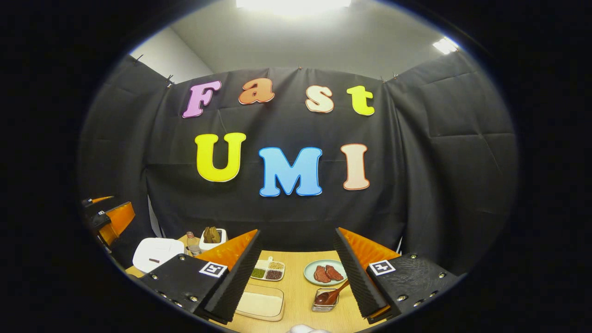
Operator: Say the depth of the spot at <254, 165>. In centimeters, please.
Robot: Approximately 81.7cm.
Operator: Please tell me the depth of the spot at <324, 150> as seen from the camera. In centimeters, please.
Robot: Approximately 83.3cm.
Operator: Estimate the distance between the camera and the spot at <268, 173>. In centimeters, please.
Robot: Approximately 81.0cm.
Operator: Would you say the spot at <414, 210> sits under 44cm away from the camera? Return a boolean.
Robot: False
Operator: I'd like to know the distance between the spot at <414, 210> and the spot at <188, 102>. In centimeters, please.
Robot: Approximately 171.4cm.
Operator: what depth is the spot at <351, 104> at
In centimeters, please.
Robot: Approximately 88.2cm.
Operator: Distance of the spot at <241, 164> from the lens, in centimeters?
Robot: Approximately 81.3cm.
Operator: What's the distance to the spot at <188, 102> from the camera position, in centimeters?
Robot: Approximately 77.4cm.
